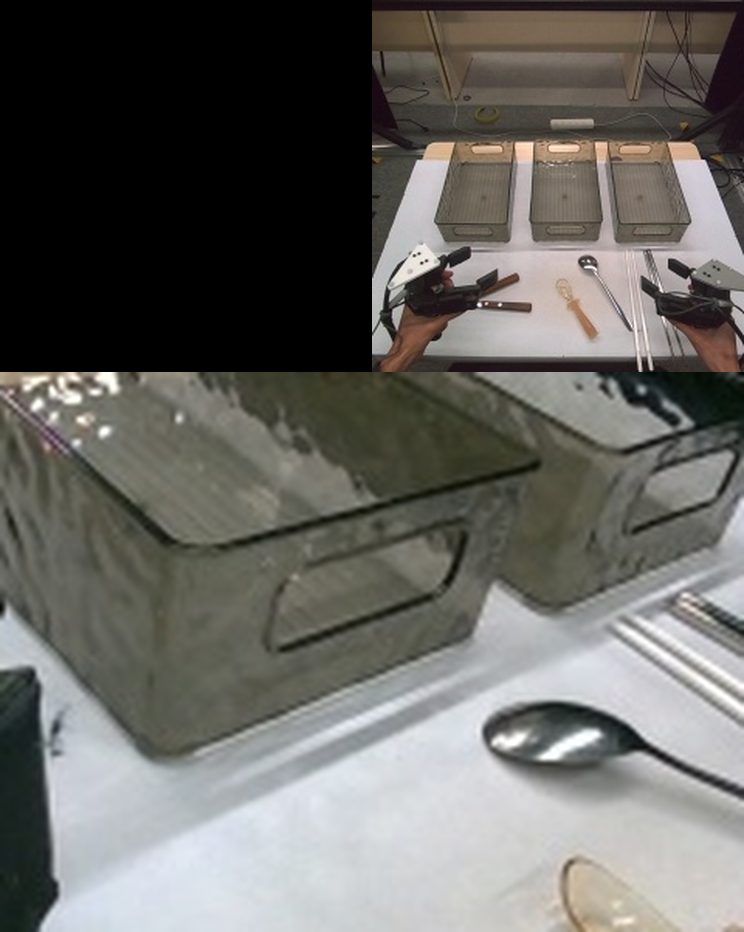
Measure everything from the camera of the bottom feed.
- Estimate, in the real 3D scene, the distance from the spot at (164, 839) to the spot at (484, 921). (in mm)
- 91mm.
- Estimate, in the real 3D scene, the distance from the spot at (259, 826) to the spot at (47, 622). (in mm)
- 100mm.
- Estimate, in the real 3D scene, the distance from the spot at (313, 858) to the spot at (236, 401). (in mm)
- 254mm.
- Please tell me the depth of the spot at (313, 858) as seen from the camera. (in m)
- 0.276m.
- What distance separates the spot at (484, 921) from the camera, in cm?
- 27.2cm.
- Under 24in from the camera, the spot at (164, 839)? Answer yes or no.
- Yes.
